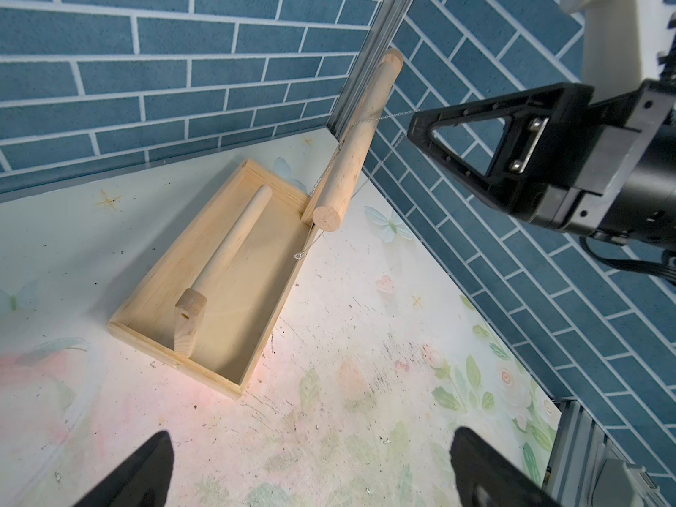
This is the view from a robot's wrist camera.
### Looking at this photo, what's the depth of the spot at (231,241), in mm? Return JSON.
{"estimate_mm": 238}

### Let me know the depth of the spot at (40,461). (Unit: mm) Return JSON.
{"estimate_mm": 214}

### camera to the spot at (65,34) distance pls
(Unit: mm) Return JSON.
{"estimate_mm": 259}

